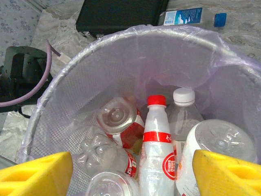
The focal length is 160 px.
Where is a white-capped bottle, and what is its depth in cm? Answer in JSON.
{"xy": [183, 98], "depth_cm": 21.5}
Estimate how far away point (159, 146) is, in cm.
21.7
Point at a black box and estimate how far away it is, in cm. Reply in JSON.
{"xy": [118, 16], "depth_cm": 47.5}
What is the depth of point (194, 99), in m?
0.221
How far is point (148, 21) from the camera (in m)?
0.426
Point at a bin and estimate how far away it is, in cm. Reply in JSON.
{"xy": [171, 30], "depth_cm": 14.4}
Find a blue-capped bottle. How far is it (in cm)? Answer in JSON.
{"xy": [187, 16], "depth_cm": 39.0}
